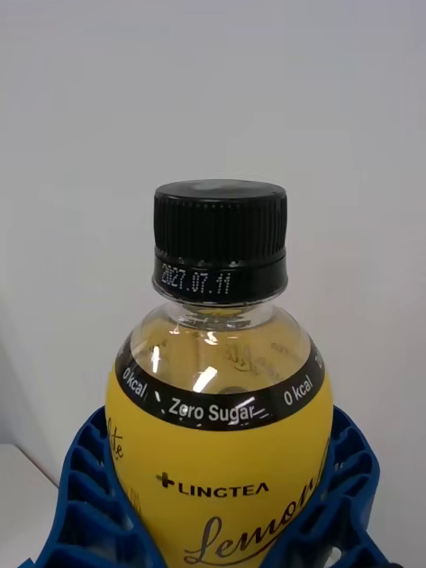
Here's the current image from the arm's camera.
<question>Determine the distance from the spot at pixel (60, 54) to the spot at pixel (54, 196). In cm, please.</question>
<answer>~12.1 centimetres</answer>
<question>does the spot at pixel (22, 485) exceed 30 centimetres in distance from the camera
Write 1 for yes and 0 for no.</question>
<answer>1</answer>
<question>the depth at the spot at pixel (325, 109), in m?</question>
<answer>The camera is 0.183 metres from the spot at pixel (325, 109).</answer>
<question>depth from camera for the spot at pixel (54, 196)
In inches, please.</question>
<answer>That's 13.5 inches.</answer>
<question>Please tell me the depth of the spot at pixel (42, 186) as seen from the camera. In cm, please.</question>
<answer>The spot at pixel (42, 186) sits about 34.9 centimetres away.</answer>
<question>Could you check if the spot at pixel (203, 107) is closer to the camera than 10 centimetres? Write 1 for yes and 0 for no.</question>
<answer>0</answer>
